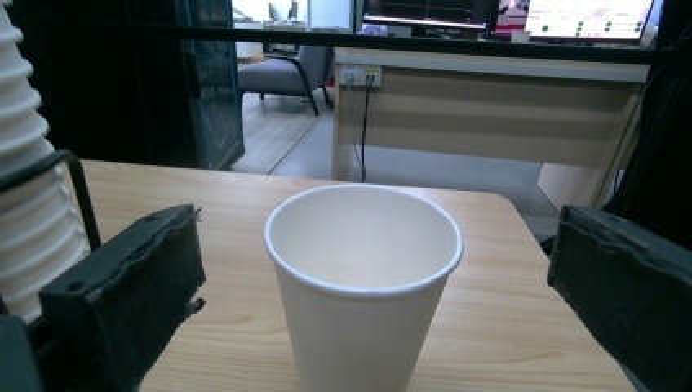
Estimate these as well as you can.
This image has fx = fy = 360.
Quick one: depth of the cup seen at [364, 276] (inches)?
9 in.

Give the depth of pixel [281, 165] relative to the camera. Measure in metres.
2.24 m.

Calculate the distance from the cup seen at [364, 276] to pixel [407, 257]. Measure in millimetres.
32 mm.

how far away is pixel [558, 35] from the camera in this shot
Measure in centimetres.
164 cm.

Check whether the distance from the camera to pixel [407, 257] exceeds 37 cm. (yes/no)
No.

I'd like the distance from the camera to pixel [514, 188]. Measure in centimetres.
214 cm.

